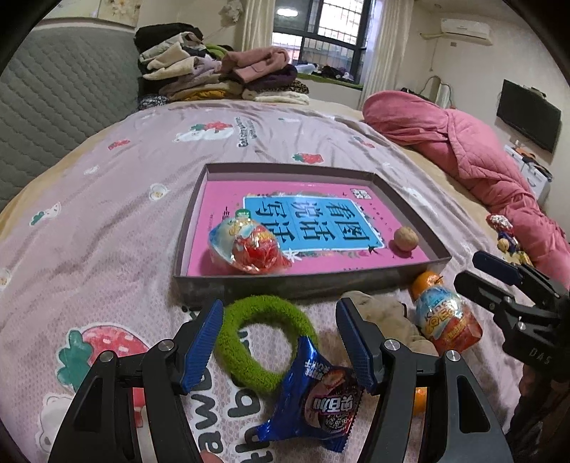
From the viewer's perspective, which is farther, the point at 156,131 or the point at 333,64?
the point at 333,64

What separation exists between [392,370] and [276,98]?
124.8 centimetres

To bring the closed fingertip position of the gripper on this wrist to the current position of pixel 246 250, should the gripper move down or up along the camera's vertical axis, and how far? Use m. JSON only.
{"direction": "up", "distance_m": 0.030}

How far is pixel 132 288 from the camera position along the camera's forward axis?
0.571ft

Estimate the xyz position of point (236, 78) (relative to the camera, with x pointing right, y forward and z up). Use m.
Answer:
(-0.254, 0.960, 0.929)

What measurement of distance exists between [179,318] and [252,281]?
7.1 centimetres

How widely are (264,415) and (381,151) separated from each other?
2.253 feet

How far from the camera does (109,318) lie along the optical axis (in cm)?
14.2

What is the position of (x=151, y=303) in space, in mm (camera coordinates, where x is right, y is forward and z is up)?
(-116, 167, -53)

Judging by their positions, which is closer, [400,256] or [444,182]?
[400,256]

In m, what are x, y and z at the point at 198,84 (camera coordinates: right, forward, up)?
(-0.464, 0.924, 0.889)

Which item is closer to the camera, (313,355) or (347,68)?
(313,355)

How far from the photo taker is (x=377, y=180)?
36.5 centimetres

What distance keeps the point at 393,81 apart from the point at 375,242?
322.9 cm

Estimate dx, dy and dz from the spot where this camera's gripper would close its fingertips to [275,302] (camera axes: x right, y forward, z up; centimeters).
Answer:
(-0.5, 3.6, -1.0)

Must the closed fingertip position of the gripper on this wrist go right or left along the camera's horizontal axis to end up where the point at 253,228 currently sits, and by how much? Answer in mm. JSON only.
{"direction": "left", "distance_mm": 22}

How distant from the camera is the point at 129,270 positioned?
0.617ft

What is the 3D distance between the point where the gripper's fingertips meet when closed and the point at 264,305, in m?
0.038

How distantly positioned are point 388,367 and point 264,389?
0.088 meters

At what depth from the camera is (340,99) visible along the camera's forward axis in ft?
7.991

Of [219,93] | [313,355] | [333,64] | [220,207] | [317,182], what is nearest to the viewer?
[313,355]

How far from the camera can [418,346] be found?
110 millimetres

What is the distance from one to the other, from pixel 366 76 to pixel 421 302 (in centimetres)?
320.3

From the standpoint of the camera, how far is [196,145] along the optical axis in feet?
1.384

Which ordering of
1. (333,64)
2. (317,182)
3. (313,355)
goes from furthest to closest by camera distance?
(333,64)
(317,182)
(313,355)

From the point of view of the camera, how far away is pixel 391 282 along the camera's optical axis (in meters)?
0.205

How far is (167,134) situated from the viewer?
465mm
